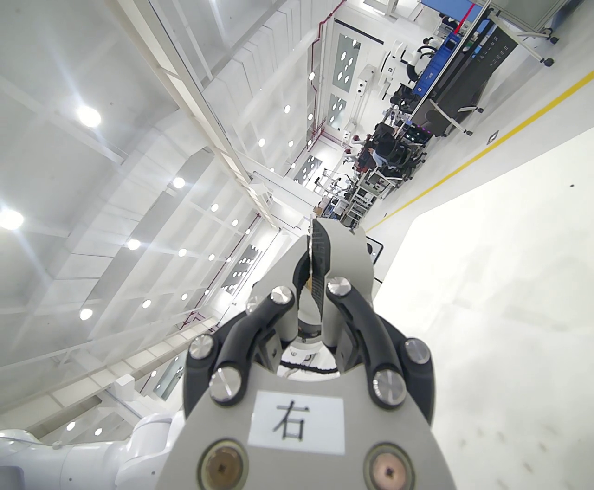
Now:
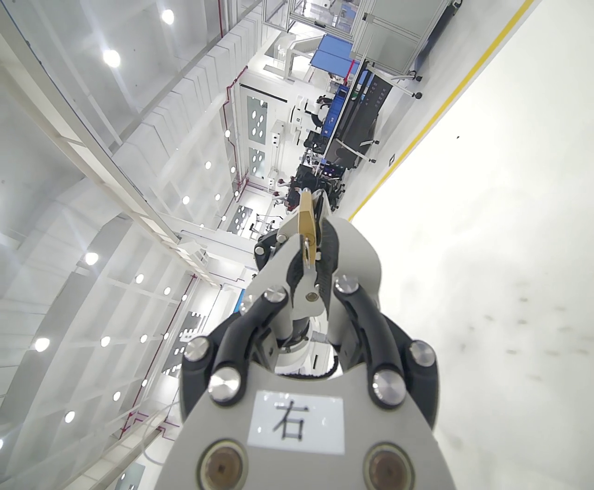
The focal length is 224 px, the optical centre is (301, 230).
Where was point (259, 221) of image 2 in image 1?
[325, 175]
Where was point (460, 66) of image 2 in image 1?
out of view
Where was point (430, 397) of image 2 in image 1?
on the gripper
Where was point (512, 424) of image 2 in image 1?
out of view
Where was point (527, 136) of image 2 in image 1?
out of view
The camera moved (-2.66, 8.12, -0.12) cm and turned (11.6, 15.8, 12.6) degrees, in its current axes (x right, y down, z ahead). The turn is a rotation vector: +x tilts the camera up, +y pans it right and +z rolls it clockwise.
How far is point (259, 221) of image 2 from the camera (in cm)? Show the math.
Same point in image 1: (325, 175)
Lens distortion: small
With the camera's turn undone = (325, 175) rotated by (-11.6, -15.8, -12.6) degrees = (256, 224)
Parallax in x = 256 - 259 = -3 px, too small to triangulate
Depth by eye ≈ 667.5 cm
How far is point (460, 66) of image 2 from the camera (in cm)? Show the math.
Same point in image 1: out of view, so can't triangulate
Depth by eye ≈ 164.0 cm
